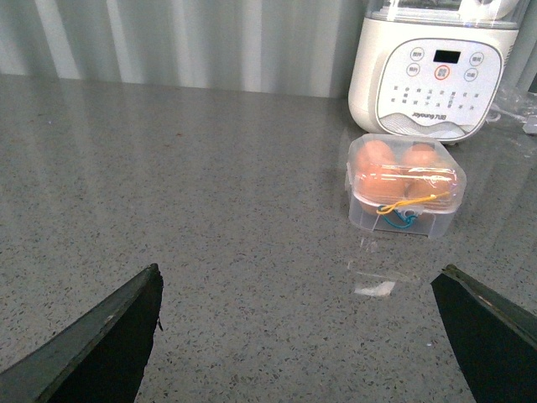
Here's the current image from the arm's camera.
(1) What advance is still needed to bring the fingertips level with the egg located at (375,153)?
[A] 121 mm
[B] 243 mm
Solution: B
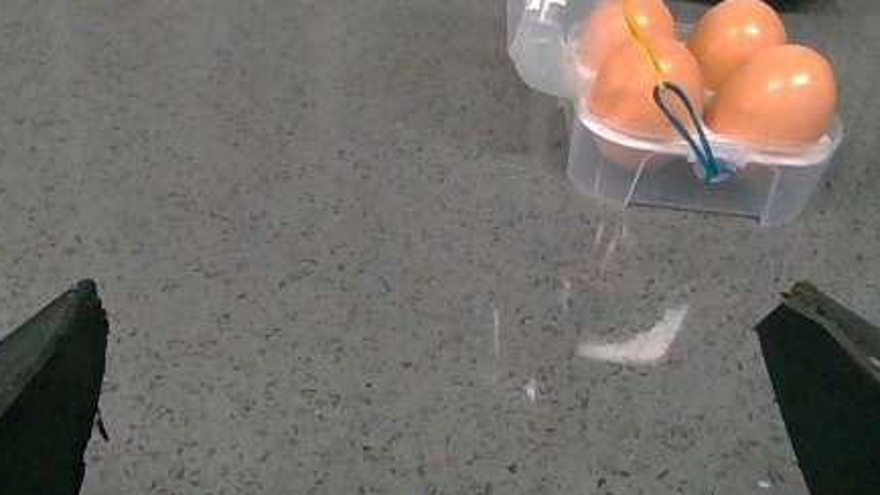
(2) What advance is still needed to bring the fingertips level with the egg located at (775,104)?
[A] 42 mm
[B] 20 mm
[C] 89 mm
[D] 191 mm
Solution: D
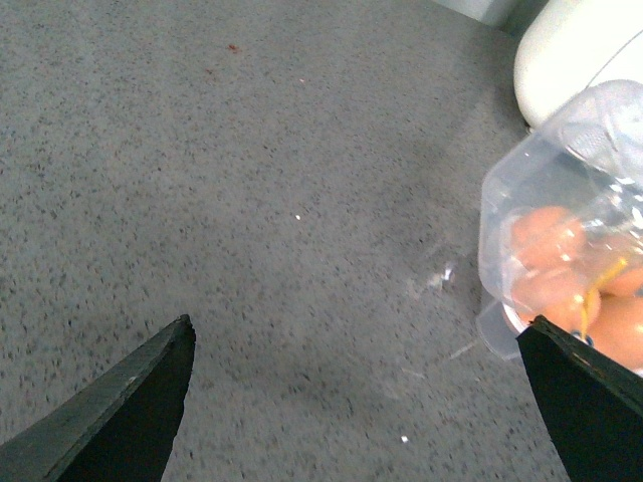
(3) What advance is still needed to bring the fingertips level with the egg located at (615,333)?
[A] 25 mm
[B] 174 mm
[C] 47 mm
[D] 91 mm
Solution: D
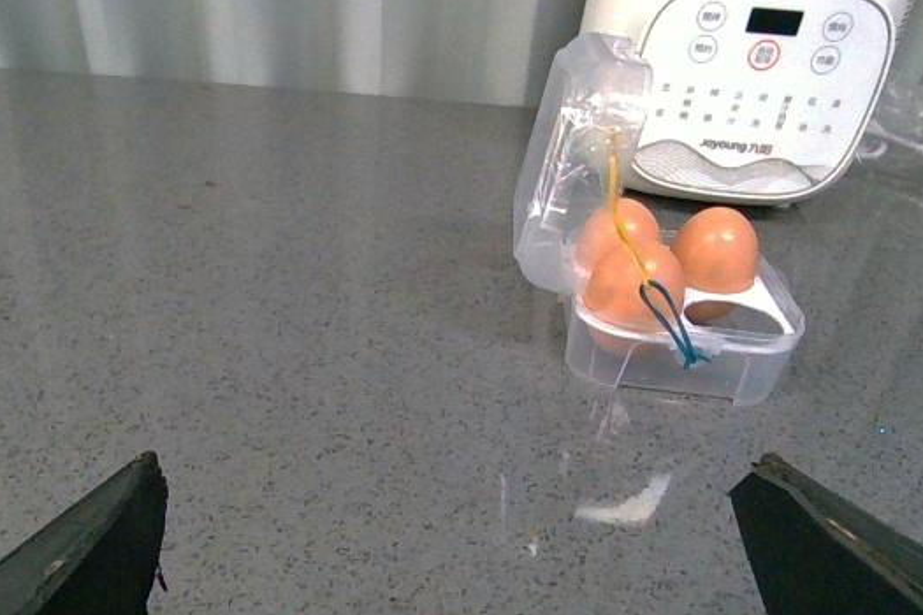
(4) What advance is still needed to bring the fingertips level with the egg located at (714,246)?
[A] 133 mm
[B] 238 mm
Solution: B
